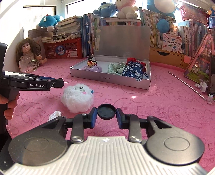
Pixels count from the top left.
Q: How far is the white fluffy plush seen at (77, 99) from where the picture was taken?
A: About 20 cm.
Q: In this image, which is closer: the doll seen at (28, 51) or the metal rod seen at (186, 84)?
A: The metal rod.
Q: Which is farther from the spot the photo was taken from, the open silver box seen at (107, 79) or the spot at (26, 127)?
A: The open silver box seen at (107, 79).
